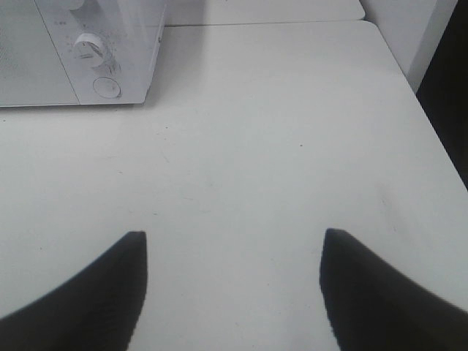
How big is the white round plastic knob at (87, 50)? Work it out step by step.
True size ≈ 4.0 cm
Endpoints: (75, 58), (104, 41)
Size in the image = √((104 − 75)² + (58 − 41)²) = 34 px
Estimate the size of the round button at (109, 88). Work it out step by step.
True size ≈ 3.4 cm
Endpoints: (93, 88), (119, 88)
Size in the image = 119 − 93 = 26 px
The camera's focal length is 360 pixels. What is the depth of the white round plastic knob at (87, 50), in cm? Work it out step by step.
Depth = focal length × true size ÷ size in the image = 360 × 4.0 ÷ 34 = 42.4 cm
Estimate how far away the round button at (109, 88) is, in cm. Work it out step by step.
Depth = focal length × true size ÷ size in the image = 360 × 3.4 ÷ 26 = 47.1 cm
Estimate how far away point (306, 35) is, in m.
0.67
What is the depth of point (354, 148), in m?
0.48
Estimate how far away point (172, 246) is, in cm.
39.2
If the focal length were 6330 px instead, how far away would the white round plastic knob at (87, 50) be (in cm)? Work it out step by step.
Depth = focal length × true size ÷ size in the image = 6330 × 4.0 ÷ 34 = 744.7 cm
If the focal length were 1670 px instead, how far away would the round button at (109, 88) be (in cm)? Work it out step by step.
Depth = focal length × true size ÷ size in the image = 1670 × 3.4 ÷ 26 = 218.4 cm
